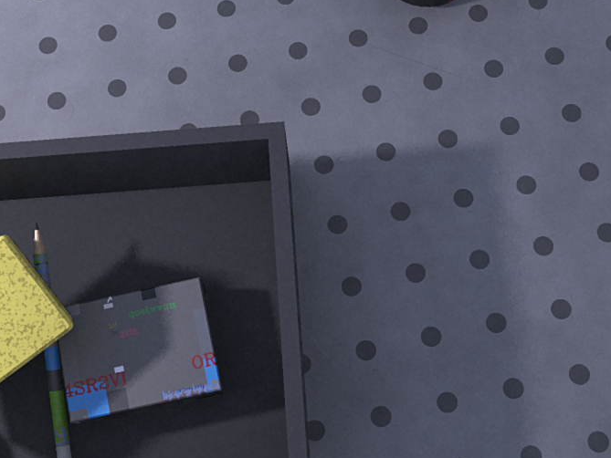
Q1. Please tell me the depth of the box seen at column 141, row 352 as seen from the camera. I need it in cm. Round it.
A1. Approximately 53 cm

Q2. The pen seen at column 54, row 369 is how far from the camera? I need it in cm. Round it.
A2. Approximately 53 cm

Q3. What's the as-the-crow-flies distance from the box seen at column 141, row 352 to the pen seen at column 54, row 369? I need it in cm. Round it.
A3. Approximately 5 cm

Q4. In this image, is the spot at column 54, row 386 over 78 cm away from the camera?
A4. No

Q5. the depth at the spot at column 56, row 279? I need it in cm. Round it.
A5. Approximately 57 cm

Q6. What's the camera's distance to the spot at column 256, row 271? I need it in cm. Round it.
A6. Approximately 57 cm

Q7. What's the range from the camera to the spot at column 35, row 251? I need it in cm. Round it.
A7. Approximately 53 cm

